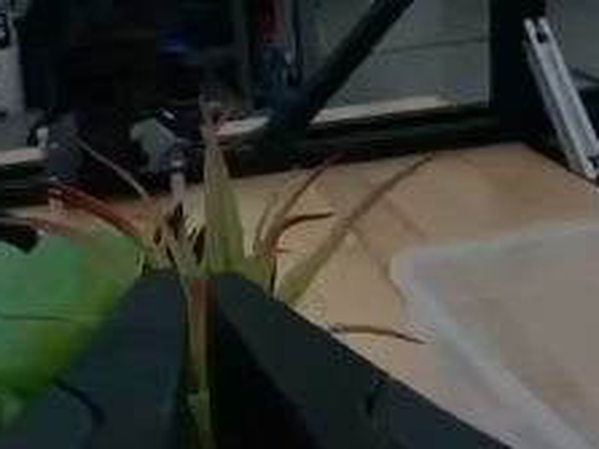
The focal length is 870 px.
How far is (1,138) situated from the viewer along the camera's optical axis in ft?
13.710

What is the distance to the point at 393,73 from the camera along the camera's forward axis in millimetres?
4322

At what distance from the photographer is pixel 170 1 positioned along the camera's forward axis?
63.0cm

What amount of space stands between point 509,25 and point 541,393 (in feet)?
1.345

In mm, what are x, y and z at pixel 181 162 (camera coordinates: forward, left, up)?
(758, 104, 54)

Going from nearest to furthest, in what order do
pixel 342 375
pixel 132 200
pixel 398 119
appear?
pixel 342 375 < pixel 132 200 < pixel 398 119

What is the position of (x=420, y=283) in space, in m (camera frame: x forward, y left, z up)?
(0.546, -0.068, -0.034)

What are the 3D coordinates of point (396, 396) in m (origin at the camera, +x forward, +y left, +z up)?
(0.075, -0.007, -0.014)

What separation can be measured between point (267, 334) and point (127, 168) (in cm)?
68.0

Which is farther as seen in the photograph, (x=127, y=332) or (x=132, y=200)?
(x=132, y=200)

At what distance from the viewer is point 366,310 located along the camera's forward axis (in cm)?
55.1

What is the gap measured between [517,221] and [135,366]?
0.610 meters

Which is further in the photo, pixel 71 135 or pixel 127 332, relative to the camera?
pixel 71 135

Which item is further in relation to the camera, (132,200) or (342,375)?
(132,200)

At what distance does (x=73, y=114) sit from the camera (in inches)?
29.18

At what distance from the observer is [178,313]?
92mm

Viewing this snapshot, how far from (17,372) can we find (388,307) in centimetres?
38.5

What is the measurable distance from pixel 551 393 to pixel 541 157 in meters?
0.358

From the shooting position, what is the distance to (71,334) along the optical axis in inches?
7.67

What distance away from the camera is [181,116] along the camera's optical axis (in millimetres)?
784

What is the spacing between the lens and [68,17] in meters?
0.563

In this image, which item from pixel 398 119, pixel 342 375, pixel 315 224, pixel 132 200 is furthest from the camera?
pixel 398 119

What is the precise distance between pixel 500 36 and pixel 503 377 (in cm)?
44.3
